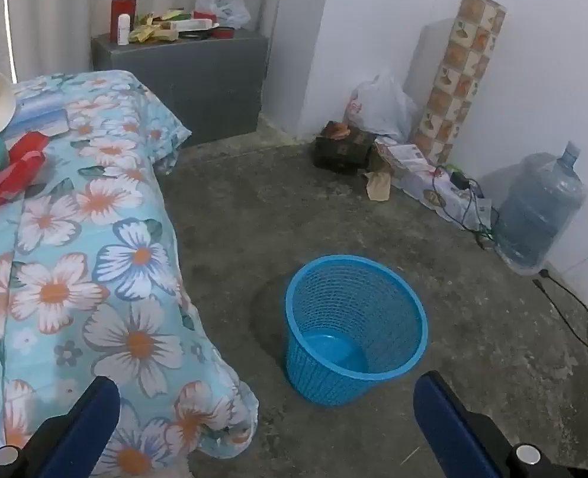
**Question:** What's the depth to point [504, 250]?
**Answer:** 117.9 cm

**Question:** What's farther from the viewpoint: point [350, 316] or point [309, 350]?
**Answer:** point [350, 316]

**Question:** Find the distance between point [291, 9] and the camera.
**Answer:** 121.6 cm

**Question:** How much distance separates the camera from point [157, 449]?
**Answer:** 17.2 cm

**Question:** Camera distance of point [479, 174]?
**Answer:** 139.2 cm

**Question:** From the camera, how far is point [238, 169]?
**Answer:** 123.8 cm

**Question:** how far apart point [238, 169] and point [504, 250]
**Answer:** 99.8 cm

